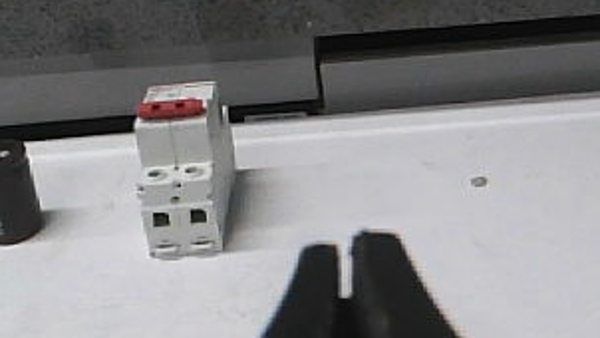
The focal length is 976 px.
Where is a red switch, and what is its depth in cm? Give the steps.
Pixel: (185, 174)
Opposite edges: (183, 84), (189, 253)
Apparent size = √((189 − 183)² + (253 − 84)²) = 169 px
True size ≈ 8.2 cm
Distance = focal length × true size / apparent size = 976 × 8.2 / 169 = 47.4 cm
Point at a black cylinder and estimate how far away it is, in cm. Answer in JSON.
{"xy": [3, 192], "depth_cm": 48.8}
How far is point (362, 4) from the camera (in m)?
0.559
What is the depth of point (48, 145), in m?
0.596
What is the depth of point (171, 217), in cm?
46.5
